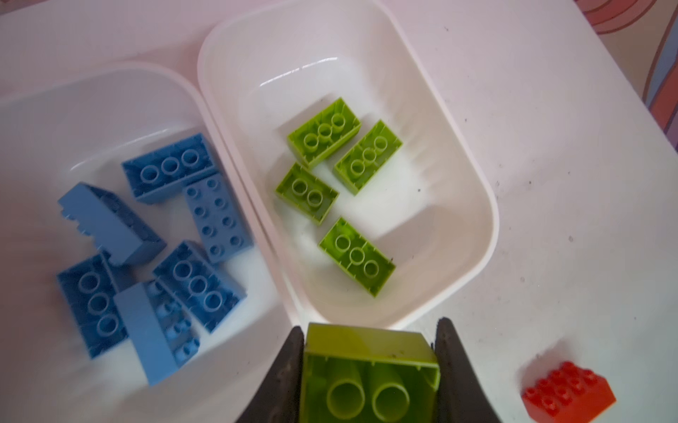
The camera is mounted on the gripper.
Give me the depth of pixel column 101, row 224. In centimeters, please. 17.0 cm.
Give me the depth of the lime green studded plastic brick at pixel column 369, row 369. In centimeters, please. 7.7 cm.
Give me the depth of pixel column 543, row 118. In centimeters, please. 28.6 cm.
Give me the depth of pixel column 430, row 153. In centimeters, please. 22.4 cm.
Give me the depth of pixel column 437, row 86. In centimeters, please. 27.2 cm.
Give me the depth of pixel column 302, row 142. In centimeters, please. 21.7 cm.
